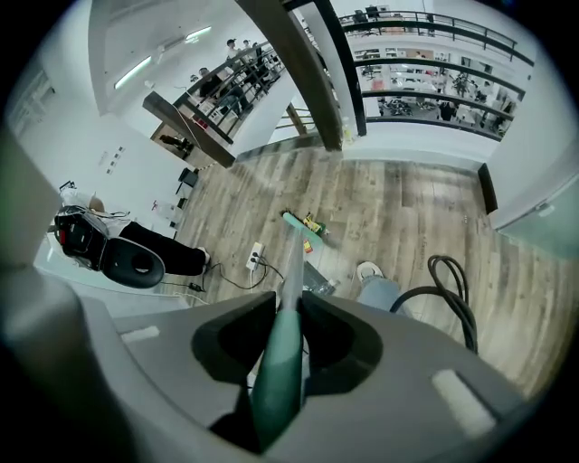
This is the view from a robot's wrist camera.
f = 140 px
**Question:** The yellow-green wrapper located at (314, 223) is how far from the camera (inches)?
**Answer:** Around 34.9 in

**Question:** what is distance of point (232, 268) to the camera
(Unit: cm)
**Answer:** Around 116.8 cm

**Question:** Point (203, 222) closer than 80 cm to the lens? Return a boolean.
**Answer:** False

